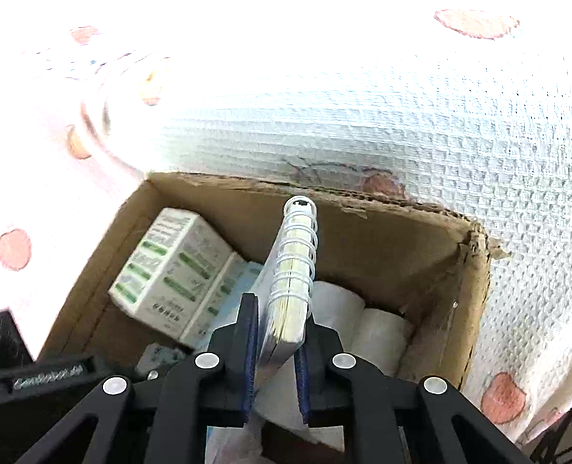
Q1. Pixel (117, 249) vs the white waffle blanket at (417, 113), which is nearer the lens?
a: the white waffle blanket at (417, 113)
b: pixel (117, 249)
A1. a

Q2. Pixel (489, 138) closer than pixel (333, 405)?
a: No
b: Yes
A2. a

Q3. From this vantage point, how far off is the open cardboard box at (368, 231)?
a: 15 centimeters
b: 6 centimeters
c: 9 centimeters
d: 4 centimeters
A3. a

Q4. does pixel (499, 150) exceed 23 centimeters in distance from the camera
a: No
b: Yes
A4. a

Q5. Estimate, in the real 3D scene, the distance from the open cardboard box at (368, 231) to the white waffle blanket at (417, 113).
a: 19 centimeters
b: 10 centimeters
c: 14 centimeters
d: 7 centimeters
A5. d

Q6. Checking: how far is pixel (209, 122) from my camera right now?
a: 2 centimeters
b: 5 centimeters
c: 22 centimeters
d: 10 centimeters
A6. c

